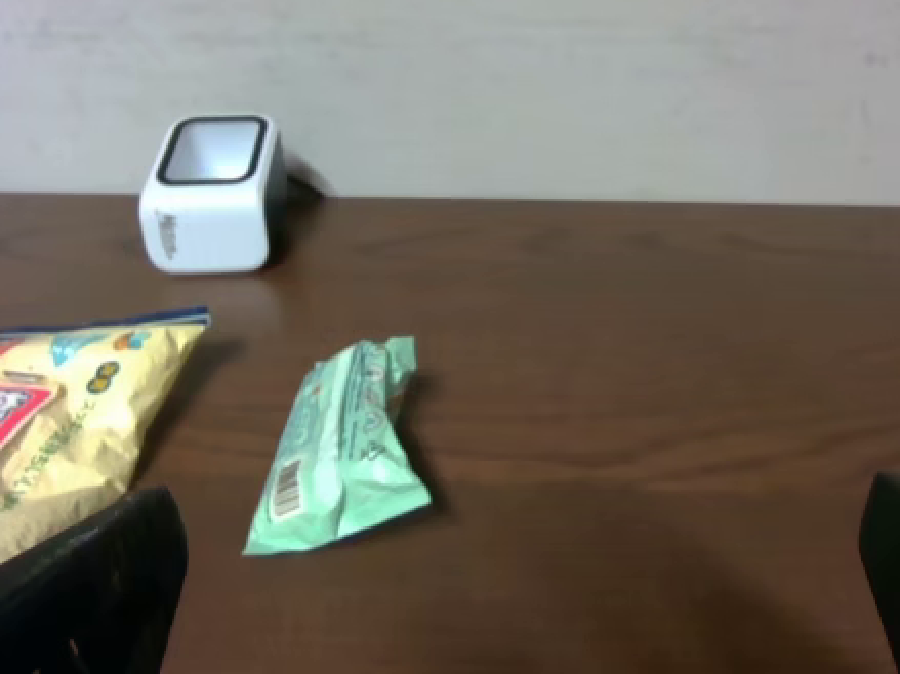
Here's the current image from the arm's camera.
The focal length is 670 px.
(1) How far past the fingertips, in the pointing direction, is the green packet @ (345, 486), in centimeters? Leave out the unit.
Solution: 14.9
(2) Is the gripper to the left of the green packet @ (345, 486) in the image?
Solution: No
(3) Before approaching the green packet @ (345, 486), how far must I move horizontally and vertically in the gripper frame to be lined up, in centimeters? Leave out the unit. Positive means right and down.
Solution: [-7.0, 11.5]
